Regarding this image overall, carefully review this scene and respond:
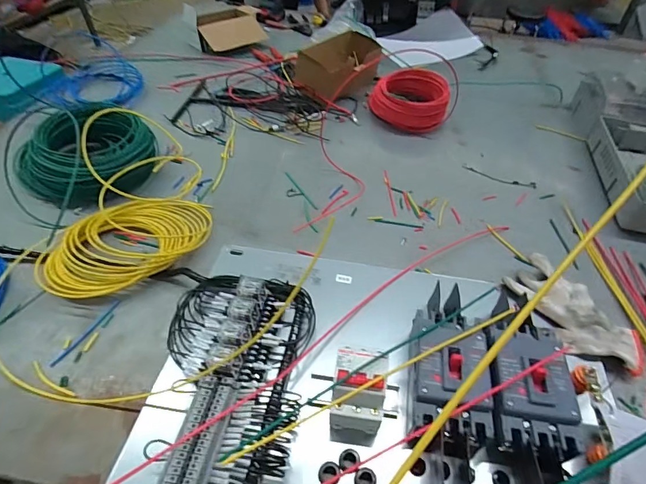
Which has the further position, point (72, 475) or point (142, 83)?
point (142, 83)

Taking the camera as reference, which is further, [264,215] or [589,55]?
[589,55]

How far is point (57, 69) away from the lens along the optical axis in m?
1.471

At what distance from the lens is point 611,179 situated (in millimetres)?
673

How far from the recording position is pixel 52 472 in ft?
1.301

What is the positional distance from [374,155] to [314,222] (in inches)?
9.31

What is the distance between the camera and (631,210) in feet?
1.938

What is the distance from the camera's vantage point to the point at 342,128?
847 millimetres

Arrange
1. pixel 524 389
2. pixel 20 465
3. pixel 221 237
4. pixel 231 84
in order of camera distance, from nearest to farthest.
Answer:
pixel 524 389 < pixel 20 465 < pixel 221 237 < pixel 231 84

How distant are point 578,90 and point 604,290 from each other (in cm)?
60.5

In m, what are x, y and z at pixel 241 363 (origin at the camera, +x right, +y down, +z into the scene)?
(-0.087, 0.132, 0.421)

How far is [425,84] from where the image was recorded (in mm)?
837

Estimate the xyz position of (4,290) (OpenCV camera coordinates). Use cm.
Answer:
(-42.1, 6.5, 53.9)

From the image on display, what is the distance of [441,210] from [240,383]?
0.439m

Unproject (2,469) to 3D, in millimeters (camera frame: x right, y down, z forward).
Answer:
(-323, 230, 410)

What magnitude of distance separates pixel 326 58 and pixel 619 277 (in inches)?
27.88

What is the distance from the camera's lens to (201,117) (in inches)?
33.68

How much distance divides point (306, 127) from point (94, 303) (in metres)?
0.499

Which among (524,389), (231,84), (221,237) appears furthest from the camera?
(231,84)

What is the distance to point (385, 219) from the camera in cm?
64.4

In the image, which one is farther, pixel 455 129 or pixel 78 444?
pixel 455 129

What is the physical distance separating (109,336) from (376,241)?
39.5 cm

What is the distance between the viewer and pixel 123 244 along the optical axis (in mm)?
590
